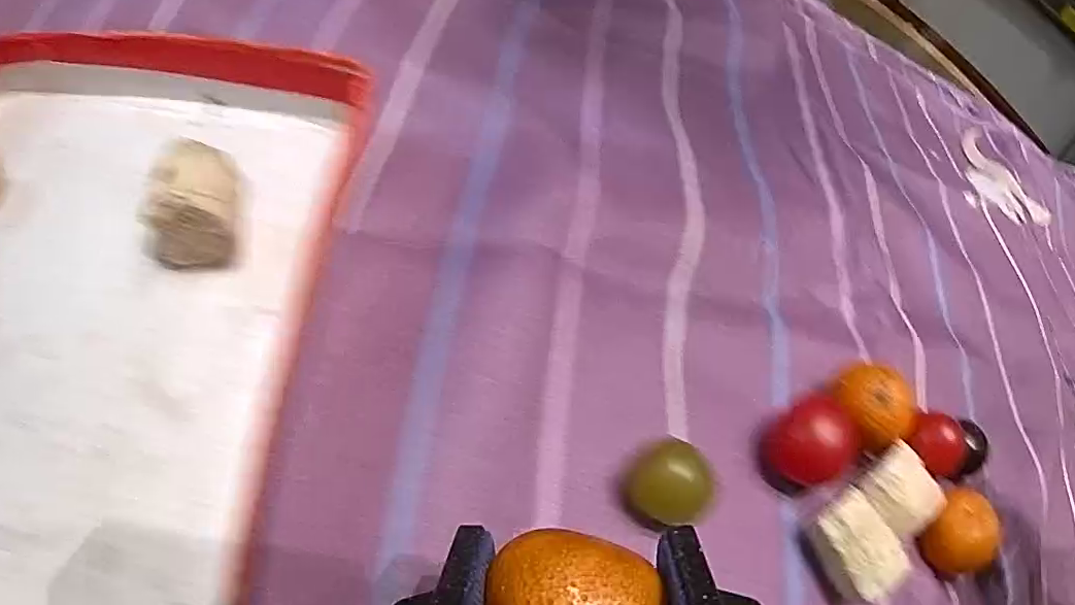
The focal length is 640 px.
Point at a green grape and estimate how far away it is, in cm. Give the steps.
Location: (669, 479)
Opposite edges: (636, 519), (701, 454)
Span in the image = sqrt((701 - 636)**2 + (519 - 454)**2) = 92 px
Real span ~ 2.7 cm
Distance = focal length * real span / span in the image = 640 * 2.7 / 92 = 18.8 cm
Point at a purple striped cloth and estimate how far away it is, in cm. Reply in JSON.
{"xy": [631, 181], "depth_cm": 25.8}
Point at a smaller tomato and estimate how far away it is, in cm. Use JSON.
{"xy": [936, 444], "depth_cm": 21.8}
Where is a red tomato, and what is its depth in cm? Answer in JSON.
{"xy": [808, 440], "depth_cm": 20.0}
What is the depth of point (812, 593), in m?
0.198
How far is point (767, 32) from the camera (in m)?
0.365
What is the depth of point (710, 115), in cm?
31.2
